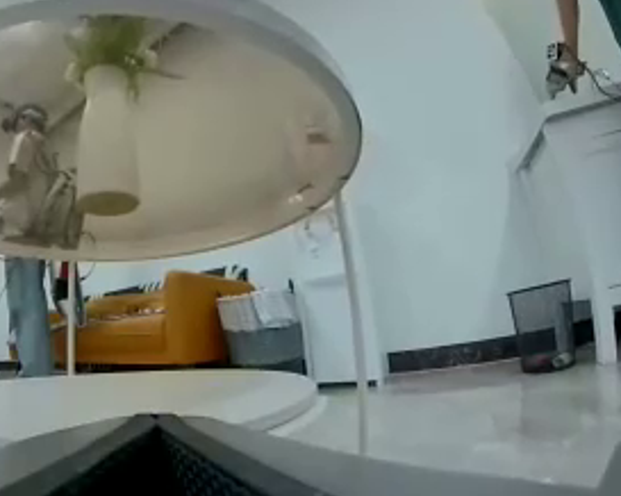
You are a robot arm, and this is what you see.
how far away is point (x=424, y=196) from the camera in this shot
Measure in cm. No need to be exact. 175 cm
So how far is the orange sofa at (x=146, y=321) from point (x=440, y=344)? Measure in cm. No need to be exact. 133 cm
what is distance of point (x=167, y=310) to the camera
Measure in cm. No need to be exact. 134 cm
